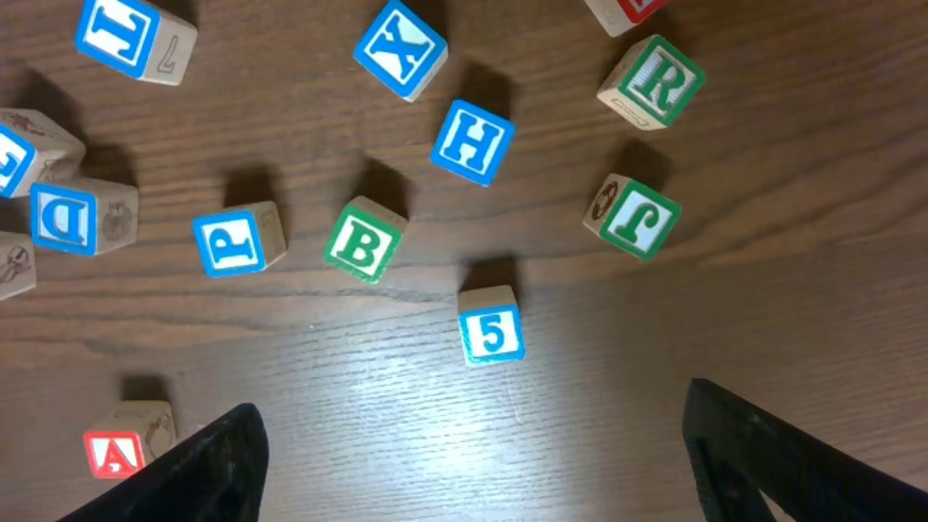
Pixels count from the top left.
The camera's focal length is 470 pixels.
1. Along the horizontal axis, does the block at (x=137, y=38) sit right of the gripper?
no
2. Using the block at (x=137, y=38) as the anchor, say whether the cube at (x=369, y=231) is right or left of it in the image.
right
3. If someone slid the cube at (x=369, y=231) over to the block at (x=137, y=38), would it travel up or down in the frame?
up
4. Is a 63 mm forward movement of the gripper going to overshoot the cube at (x=369, y=231) with the fingertips?
no
